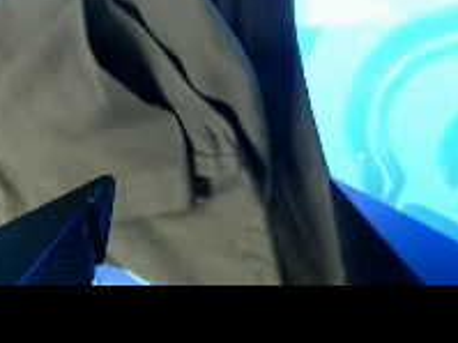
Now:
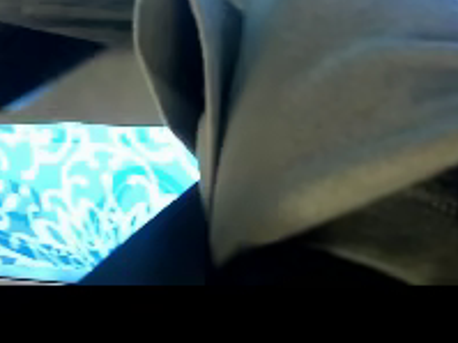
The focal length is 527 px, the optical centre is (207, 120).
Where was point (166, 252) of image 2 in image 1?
on the gripper
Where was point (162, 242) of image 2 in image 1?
on the gripper
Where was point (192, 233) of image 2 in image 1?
on the gripper
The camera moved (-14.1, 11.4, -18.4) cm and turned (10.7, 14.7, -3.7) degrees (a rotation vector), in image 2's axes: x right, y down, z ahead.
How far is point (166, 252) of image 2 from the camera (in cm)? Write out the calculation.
Match in image 1: it moves with the camera, so can't triangulate
Depth ~ 11.1 cm
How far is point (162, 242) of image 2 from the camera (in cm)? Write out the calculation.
Match in image 1: it moves with the camera, so can't triangulate
Depth ~ 11.5 cm
